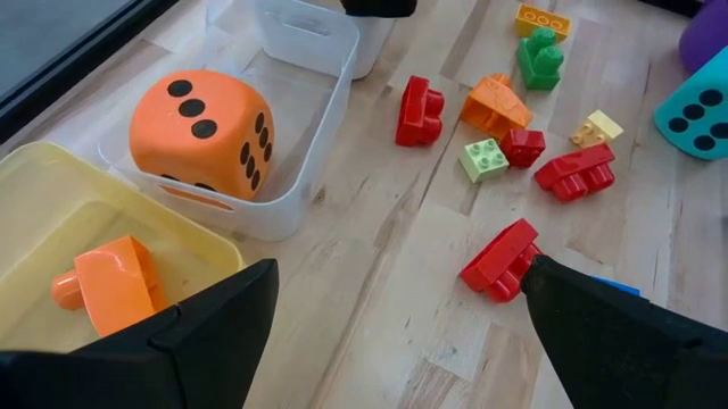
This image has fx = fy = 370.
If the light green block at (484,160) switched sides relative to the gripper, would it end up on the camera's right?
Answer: No.
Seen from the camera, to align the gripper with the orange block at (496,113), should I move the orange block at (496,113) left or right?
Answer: Left.
